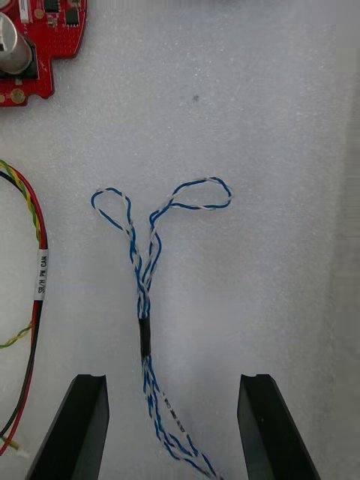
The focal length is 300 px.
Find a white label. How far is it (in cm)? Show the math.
Position in the image: (43, 257)
Endpoints: (39, 300), (44, 249)
Apparent size = sqrt((44 - 39)^2 + (300 - 249)^2) = 51 px
Actual size: about 2.4 cm
Depth = focal length * actual size / apparent size = 300 * 2.4 / 51 = 14.1 cm
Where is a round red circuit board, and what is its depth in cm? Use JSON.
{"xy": [50, 34], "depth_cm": 12.0}
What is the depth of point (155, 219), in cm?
13.5
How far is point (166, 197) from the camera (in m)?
0.133
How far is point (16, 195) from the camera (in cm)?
13.4
